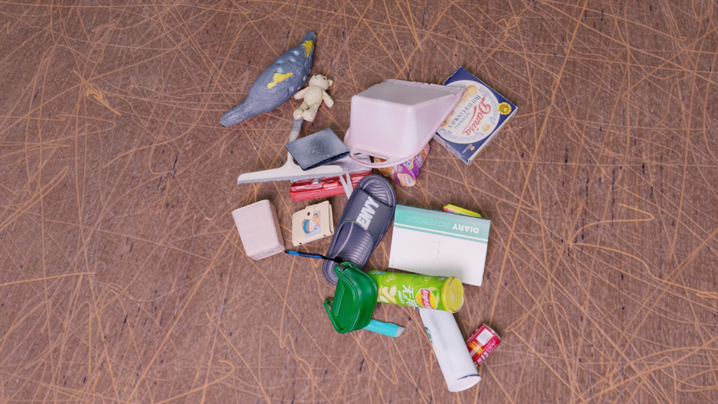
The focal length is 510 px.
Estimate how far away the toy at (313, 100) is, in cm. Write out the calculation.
Endpoints: (332, 80), (294, 119)
Physical span: about 13.5 cm
Apparent span = sqrt((332 - 294)^2 + (119 - 80)^2) = 54 px
Distance = focal length * physical span / apparent span = 510 * 13.5 / 54 = 127.5 cm
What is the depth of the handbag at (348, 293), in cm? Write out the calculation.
Endpoints: (345, 261), (345, 333)
Physical span: about 15.3 cm
Apparent span = 333 - 261 = 72 px
Distance = focal length * physical span / apparent span = 510 * 15.3 / 72 = 108.4 cm
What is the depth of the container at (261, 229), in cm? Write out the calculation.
Endpoints: (251, 204), (268, 256)
Physical span: about 12.8 cm
Apparent span = sqrt((268 - 251)^2 + (256 - 204)^2) = 55 px
Distance = focal length * physical span / apparent span = 510 * 12.8 / 55 = 118.7 cm
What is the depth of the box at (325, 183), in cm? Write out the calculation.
Endpoints: (291, 199), (371, 160)
Physical span: about 20.9 cm
Apparent span = sqrt((371 - 291)^2 + (199 - 160)^2) = 89 px
Distance = focal length * physical span / apparent span = 510 * 20.9 / 89 = 119.8 cm
